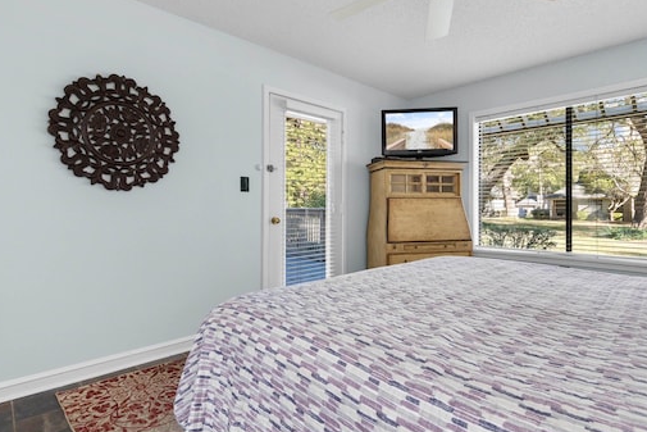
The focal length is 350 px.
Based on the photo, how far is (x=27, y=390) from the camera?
6.41ft

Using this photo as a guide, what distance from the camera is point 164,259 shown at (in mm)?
2428

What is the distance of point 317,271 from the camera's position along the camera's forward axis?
11.2 feet

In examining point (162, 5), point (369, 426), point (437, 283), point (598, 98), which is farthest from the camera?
point (598, 98)

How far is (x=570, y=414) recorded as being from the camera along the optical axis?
0.53m

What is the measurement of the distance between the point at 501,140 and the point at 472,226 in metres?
0.94

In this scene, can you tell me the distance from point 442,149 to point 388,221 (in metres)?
0.99

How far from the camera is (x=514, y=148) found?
346cm

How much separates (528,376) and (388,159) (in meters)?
2.96

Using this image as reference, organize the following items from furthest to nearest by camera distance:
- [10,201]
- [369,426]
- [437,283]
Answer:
1. [10,201]
2. [437,283]
3. [369,426]

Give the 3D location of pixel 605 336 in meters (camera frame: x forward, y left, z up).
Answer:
(0.86, -0.70, -0.30)

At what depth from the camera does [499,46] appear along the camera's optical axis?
279cm

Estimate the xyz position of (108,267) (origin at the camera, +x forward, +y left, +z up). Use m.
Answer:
(2.21, 1.33, -0.32)

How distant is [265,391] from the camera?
0.91 m

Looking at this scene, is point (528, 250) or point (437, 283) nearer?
point (437, 283)

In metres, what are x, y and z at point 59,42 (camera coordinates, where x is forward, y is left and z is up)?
(2.02, 1.51, 1.00)

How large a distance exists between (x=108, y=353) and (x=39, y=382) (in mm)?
335

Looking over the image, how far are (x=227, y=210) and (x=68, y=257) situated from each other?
102 centimetres

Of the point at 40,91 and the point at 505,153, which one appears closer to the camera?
the point at 40,91

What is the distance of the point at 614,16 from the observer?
2.29 metres

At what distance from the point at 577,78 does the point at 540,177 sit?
90 cm

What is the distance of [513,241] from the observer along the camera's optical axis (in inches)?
138

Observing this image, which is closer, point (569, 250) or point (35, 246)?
point (35, 246)
